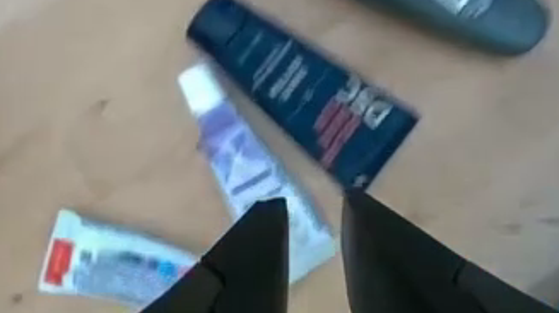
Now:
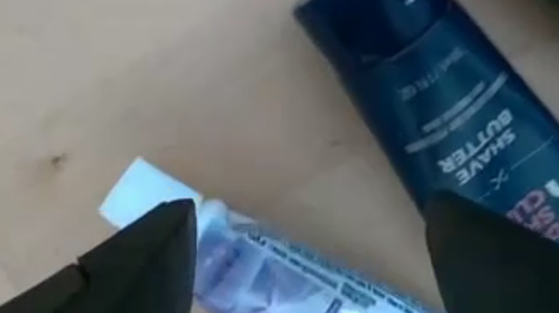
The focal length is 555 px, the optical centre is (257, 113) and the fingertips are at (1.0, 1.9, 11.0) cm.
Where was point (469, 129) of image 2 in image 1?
[277, 71]
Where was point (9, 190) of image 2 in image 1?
[80, 123]
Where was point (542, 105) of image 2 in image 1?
[322, 53]
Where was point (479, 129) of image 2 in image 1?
[283, 71]
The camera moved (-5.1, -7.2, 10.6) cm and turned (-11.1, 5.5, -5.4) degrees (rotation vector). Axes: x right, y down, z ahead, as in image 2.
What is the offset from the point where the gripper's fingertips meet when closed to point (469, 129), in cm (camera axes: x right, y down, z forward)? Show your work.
Same point in image 1: (277, 71)
Lens distortion: small
Without the rotation = (277, 71) rotated by (11.1, -5.5, 5.4) degrees = (233, -41)
Disparity in x = 233 - 469 = -236 px
Pixels from centre = 233 - 257 = -24 px
Depth = (focal length × move right - pixels from centre × move ahead) / disparity = (555 × (-5.1) - (-24) × 10.6) / (-236) = (-2830.5 - (-254.4)) / (-236) = -2576.1 / (-236) = 10.9 cm
Right of the camera = (x - centre x) × depth / focal length = (469 - 257) × 10.9 / 555 = 4.2 cm
Down from the camera = (y - centre y) × depth / focal length = (129 - 113) × 10.9 / 555 = 0.3 cm
Offset = (right, down, depth) - fingertips = (4.2, 0.3, 10.9) - (1.0, 1.9, 11.0) = (3.2, -1.6, -0.1) cm
Between the fingers? maybe
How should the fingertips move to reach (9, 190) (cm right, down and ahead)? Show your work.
Same point in image 1: (80, 123)
Lens distortion: small
Without the rotation = (80, 123) rotated by (11.1, -5.5, 5.4) degrees = (20, -8)
Disparity in y = -8 - 190 = -198 px
Pixels from centre = -8 - 113 = -121 px
Depth = (focal length × move down - pixels from centre × move ahead) / disparity = (555 × (-7.2) - (-121) × 10.6) / (-198) = (-3996 - (-1282.6)) / (-198) = -2713.4 / (-198) = 13.7 cm
Right of the camera = (x - centre x) × depth / focal length = (9 - 257) × 13.7 / 555 = -6.1 cm
Down from the camera = (y - centre y) × depth / focal length = (190 - 113) × 13.7 / 555 = 1.9 cm
Offset = (right, down, depth) - fingertips = (-6.1, 1.9, 13.7) - (1.0, 1.9, 11.0) = (-7.1, 0.0, 2.7) cm
Between the fingers? no
